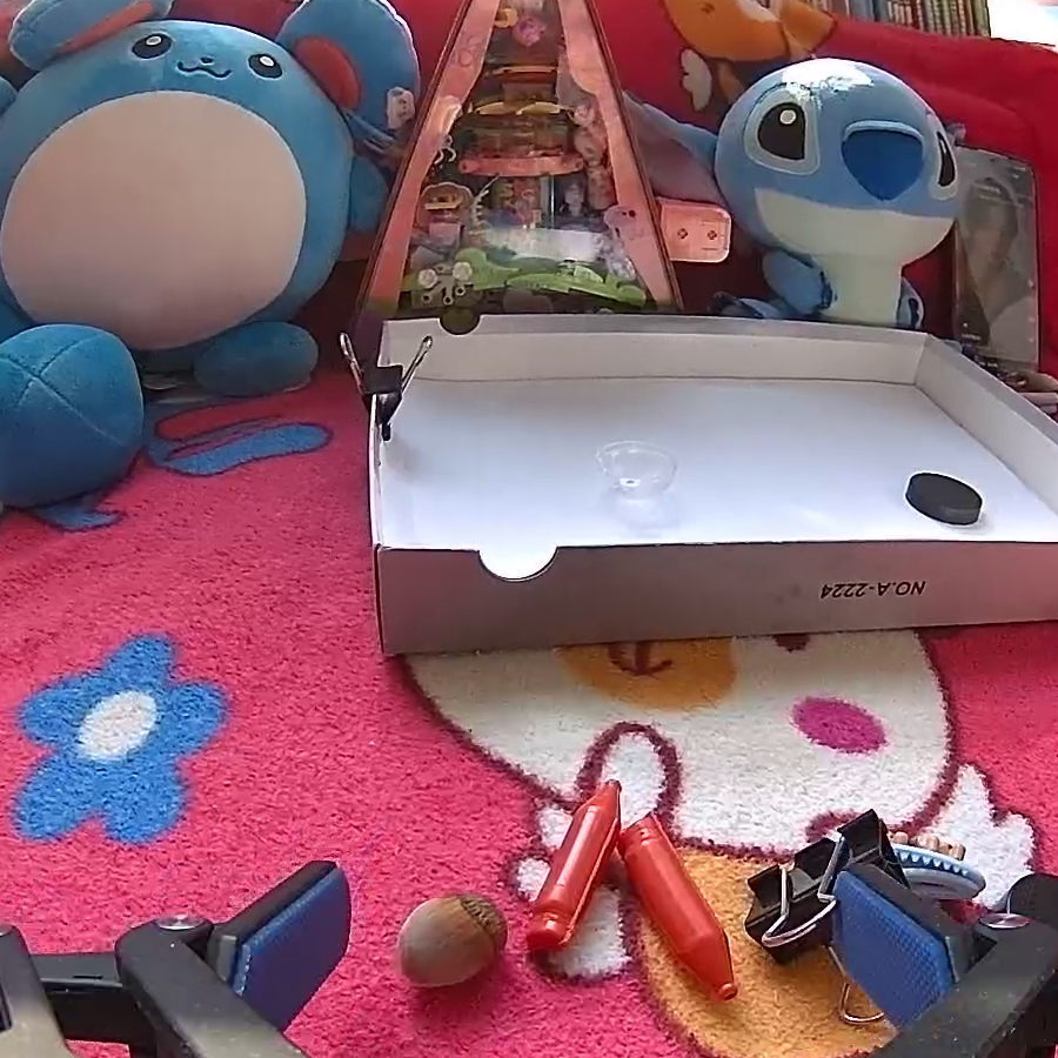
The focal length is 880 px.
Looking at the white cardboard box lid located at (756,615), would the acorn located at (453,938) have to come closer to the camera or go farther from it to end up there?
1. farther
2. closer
1.
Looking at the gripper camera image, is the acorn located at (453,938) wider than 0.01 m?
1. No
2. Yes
2.
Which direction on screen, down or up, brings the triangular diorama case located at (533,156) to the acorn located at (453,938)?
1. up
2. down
2.
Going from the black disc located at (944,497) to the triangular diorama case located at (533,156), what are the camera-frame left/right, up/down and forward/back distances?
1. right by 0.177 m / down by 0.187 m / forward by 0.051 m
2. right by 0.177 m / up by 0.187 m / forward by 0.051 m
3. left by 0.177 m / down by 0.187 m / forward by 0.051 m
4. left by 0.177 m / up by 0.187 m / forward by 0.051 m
4.
